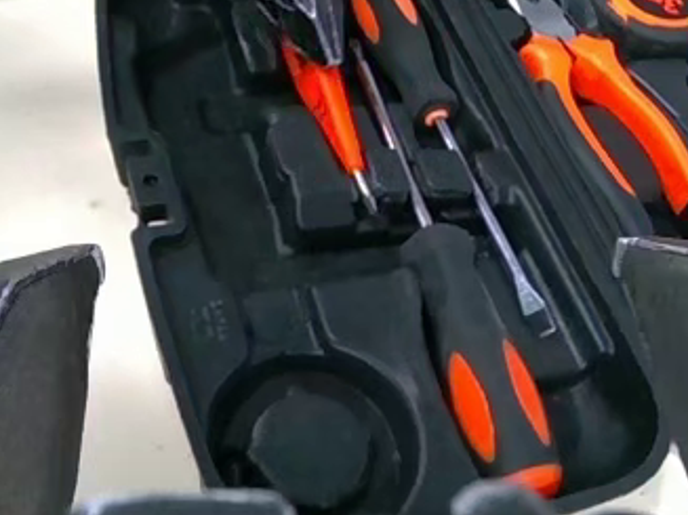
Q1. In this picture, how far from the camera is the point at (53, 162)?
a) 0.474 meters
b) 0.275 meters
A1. b

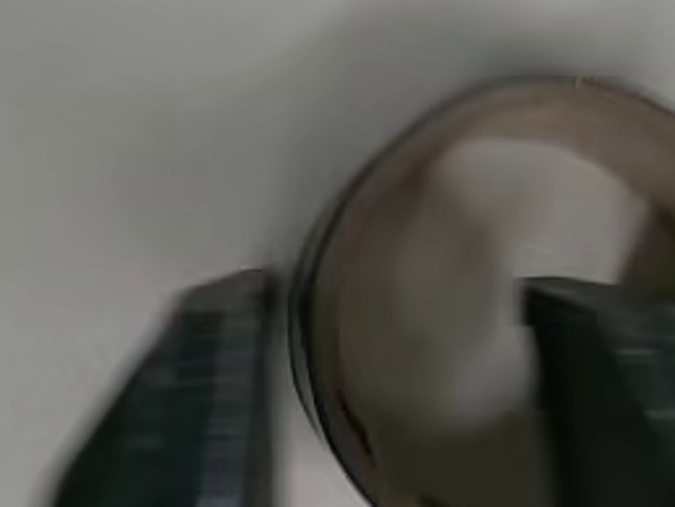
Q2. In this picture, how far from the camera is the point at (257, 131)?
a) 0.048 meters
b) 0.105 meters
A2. b

